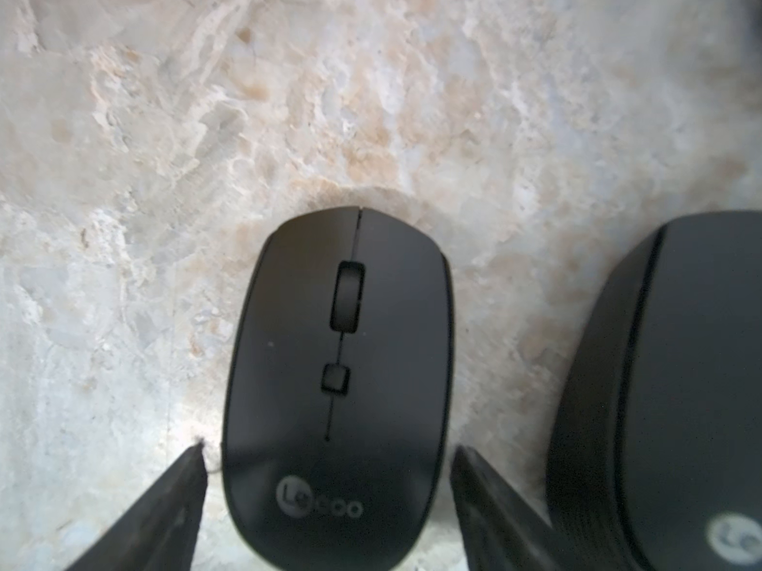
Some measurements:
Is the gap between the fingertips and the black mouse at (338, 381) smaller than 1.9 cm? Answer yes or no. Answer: No
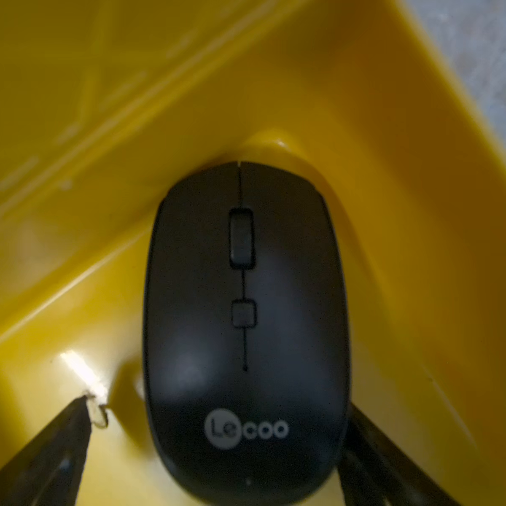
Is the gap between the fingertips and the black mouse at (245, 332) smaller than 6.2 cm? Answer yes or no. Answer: Yes
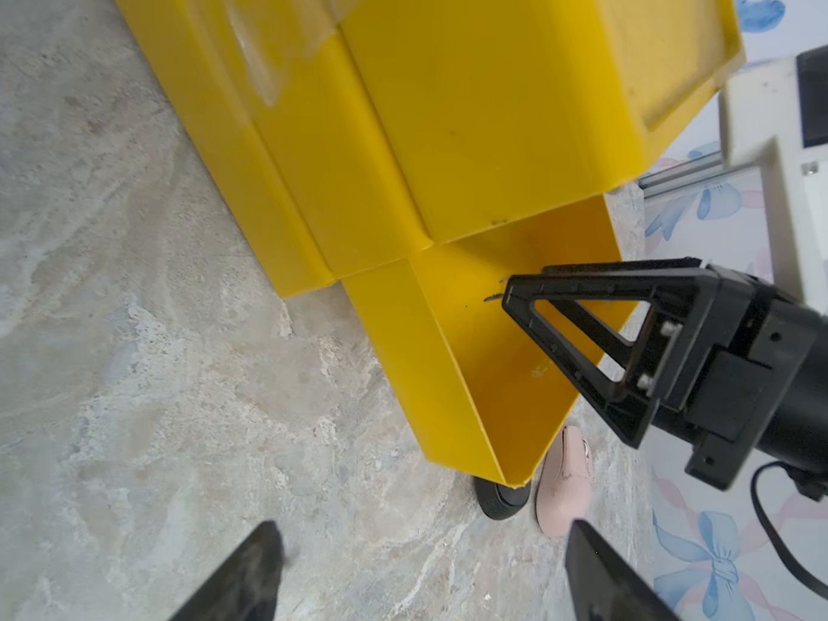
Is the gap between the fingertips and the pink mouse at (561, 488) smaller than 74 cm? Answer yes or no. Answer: Yes
